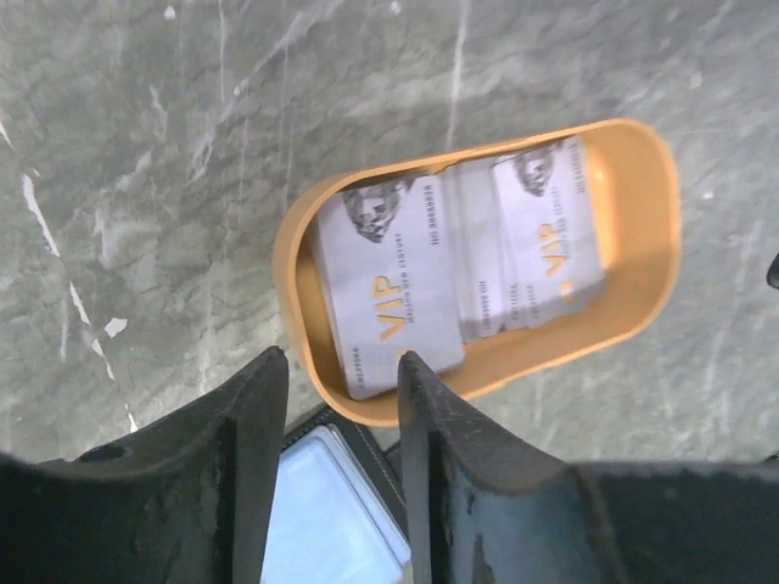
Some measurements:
The side-to-side move that centers the gripper on the orange tray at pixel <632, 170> is 14 cm right.
Straight-line range from the fingertips to the pale VIP credit card at pixel <381, 224>: 8 cm.
